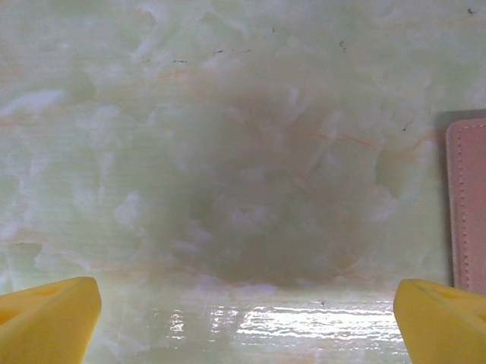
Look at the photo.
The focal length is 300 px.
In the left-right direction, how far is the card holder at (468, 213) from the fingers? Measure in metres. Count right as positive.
0.092
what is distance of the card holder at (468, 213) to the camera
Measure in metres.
0.122
